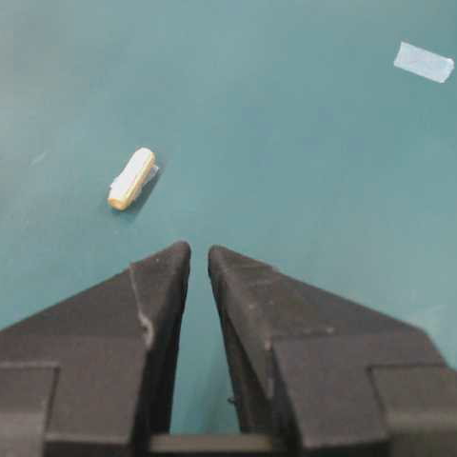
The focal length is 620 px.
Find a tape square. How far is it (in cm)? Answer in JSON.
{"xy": [423, 61], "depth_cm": 27.5}
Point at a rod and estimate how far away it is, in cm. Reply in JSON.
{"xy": [132, 179], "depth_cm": 20.6}
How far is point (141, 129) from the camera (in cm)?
22.4
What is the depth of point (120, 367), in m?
0.081
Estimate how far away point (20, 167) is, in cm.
20.7
